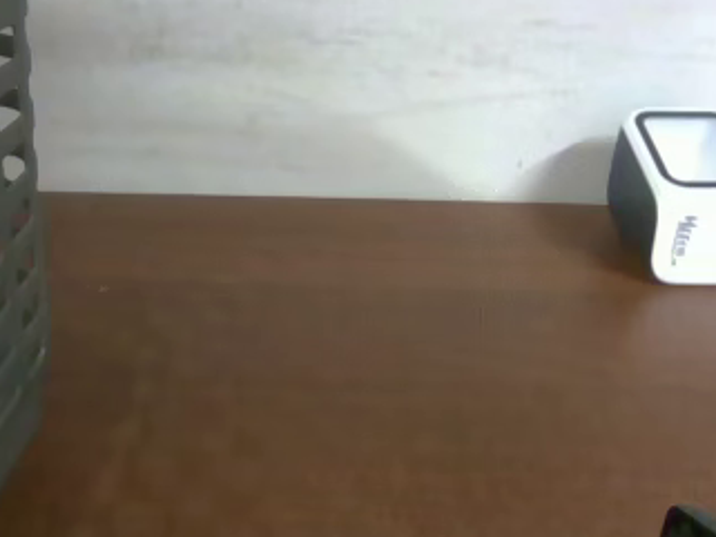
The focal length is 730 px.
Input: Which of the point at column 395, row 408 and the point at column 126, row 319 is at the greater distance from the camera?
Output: the point at column 126, row 319
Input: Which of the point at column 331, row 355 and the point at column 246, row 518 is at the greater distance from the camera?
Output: the point at column 331, row 355
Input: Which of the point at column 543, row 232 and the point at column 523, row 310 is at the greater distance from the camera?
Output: the point at column 543, row 232
